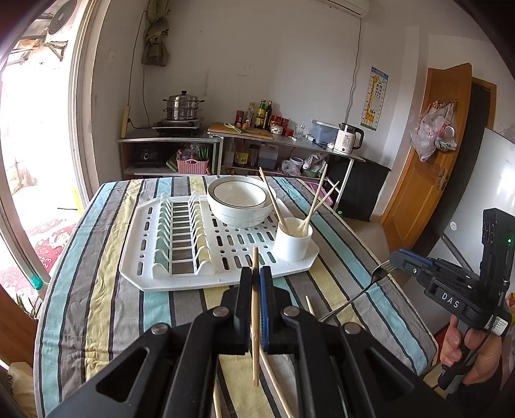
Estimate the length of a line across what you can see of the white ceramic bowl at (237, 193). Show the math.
True span ≈ 12.0 cm
Edges: (213, 190), (265, 198)
Span in the image = √((265 − 213)² + (198 − 190)²) = 53 px
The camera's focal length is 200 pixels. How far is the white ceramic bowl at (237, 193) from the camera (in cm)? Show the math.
Distance = focal length × true span / span in the image = 200 × 12.0 / 53 = 45.3 cm
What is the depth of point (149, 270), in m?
0.300
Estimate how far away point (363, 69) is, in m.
1.251
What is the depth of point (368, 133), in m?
1.662
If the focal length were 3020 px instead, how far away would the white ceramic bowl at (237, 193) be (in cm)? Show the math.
Distance = focal length × true span / span in the image = 3020 × 12.0 / 53 = 683.8 cm
